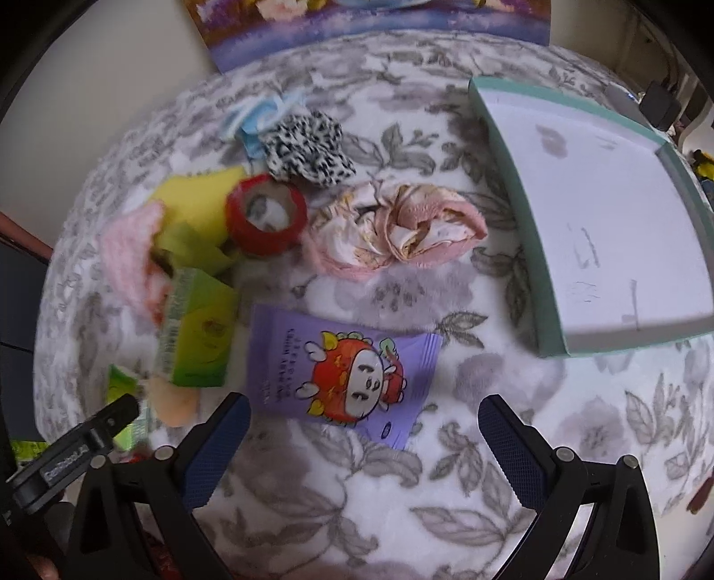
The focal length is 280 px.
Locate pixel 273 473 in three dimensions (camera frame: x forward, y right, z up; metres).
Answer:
(0.139, -0.053, -0.096)

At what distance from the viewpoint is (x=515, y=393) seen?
5.11 inches

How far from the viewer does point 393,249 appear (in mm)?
131

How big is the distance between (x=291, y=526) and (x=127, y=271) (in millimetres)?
191

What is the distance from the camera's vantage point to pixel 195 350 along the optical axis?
0.130 meters

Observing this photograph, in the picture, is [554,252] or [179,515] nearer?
[179,515]

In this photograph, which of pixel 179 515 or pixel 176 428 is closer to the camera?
pixel 179 515

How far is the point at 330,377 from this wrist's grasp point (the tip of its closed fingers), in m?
0.018

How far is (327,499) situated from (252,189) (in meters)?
0.195

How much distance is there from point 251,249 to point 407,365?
11.2 cm

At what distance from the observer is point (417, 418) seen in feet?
0.446

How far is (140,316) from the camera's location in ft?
0.620

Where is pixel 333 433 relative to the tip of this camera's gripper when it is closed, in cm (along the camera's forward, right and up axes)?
(1.2, -1.7, -2.9)

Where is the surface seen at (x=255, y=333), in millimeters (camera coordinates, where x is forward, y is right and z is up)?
(147, -60, -11)

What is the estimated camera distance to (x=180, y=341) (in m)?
0.120

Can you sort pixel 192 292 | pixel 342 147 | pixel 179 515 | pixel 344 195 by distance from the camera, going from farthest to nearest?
pixel 342 147 > pixel 344 195 > pixel 192 292 > pixel 179 515

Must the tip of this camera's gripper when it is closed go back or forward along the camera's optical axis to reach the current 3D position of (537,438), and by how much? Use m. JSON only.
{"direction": "back", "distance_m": 0.060}

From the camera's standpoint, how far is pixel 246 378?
148 millimetres

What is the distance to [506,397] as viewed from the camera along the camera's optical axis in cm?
13.0

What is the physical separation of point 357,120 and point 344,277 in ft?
0.510

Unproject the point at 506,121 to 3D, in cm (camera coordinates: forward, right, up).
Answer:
(17.1, 12.6, 16.8)

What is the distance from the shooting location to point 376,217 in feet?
0.469

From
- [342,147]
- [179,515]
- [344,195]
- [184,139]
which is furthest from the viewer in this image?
[184,139]

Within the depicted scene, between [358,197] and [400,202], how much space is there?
1.00 inches

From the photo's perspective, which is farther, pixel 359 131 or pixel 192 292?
pixel 359 131

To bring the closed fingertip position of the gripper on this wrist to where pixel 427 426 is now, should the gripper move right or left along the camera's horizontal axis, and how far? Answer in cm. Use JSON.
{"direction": "right", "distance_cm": 3.3}

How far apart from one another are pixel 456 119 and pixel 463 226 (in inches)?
5.79
